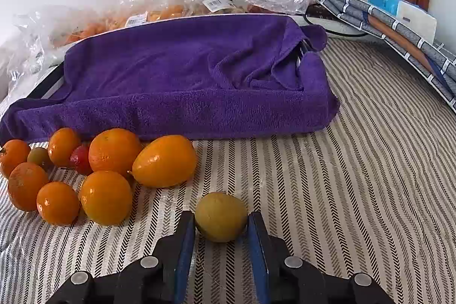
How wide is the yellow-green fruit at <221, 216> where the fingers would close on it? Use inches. 1.0 inches
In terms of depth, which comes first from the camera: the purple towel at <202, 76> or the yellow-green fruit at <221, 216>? the yellow-green fruit
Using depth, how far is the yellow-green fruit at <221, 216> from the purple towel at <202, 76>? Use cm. 16.1 centimetres
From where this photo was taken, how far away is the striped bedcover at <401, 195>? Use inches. 5.0 inches
